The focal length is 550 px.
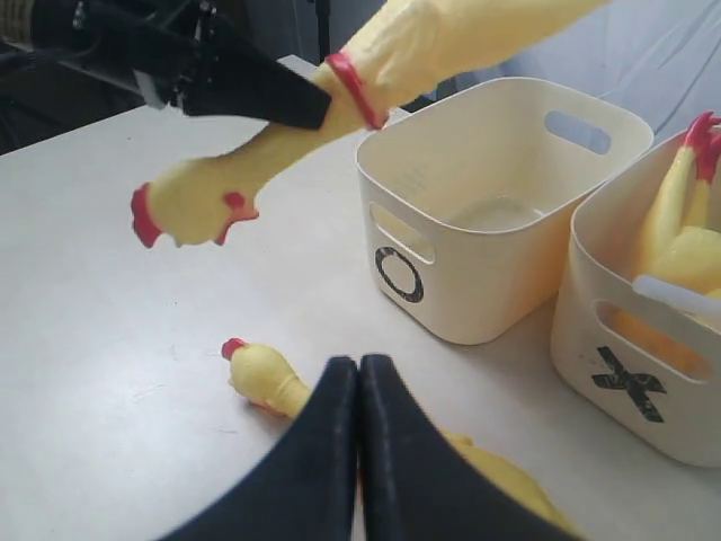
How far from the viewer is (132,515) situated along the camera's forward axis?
0.399 metres

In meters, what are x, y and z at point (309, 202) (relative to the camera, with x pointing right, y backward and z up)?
(-0.060, -0.677, 0.056)

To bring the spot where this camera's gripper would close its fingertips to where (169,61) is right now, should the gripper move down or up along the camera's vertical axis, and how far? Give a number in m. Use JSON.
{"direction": "up", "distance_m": 0.121}

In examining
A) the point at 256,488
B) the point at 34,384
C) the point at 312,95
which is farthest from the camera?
the point at 34,384

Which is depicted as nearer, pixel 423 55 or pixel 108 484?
pixel 423 55

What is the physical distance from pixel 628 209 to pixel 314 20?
2.520 feet

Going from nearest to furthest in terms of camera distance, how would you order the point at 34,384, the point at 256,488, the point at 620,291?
1. the point at 256,488
2. the point at 620,291
3. the point at 34,384

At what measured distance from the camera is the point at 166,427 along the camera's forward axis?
451 millimetres

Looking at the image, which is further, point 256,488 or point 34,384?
point 34,384

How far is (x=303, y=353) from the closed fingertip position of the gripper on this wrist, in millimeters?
391

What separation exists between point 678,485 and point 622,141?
29.8 centimetres

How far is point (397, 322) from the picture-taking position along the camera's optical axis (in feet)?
1.725

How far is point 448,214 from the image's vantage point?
24.53 inches

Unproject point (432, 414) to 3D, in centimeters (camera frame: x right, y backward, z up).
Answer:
(6.0, -45.2, -13.5)

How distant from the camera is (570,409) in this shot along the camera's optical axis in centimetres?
44.9

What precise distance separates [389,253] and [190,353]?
0.202m

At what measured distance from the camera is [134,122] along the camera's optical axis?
85.0 centimetres

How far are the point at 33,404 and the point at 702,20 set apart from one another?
0.756 metres

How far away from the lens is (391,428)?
0.085 meters

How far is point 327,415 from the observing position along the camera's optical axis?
9.0cm

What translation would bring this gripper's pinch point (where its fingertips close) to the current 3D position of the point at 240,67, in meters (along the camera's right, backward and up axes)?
(-0.059, -0.162, 0.124)

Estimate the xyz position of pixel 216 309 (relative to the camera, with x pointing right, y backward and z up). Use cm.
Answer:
(-14.0, -54.8, -6.0)

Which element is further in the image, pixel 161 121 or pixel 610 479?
pixel 161 121

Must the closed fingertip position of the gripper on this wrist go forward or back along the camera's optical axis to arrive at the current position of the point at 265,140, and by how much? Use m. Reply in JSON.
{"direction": "forward", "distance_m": 0.206}

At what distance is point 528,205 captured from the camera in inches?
25.12

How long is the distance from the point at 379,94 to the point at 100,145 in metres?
0.614

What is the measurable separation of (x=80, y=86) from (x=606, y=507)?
1.803m
